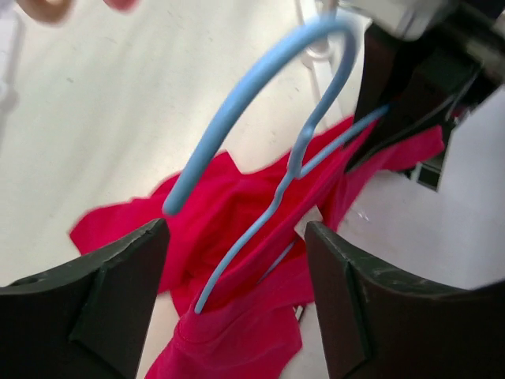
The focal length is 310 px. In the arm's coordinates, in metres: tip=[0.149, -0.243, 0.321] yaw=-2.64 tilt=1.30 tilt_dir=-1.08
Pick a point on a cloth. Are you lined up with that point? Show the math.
Cloth: at (216, 215)
Where the gripper would land if lowered vertically: (235, 293)
Offset right in the image ~ -0.024 m
Offset up in the image ~ 0.084 m
Image right, in the arm's axes = (cos(yaw), sin(yaw)) = (cos(-2.64), sin(-2.64)) = (-0.877, -0.481)
Image up, in the arm's axes = (-sin(yaw), cos(yaw)) = (0.481, -0.877)
Move = offset right * image right + offset up * image up = -0.024 * (-0.877, -0.481) + 0.084 * (0.481, -0.877) = (0.061, -0.062) m
Goal = tip + move = (0.149, -0.243) + (0.061, -0.062) = (0.210, -0.305) m
Distance to move = sqrt(0.061**2 + (-0.062)**2) = 0.087 m
Lined up (within 0.02 m)? 0.087 >= 0.02, so no
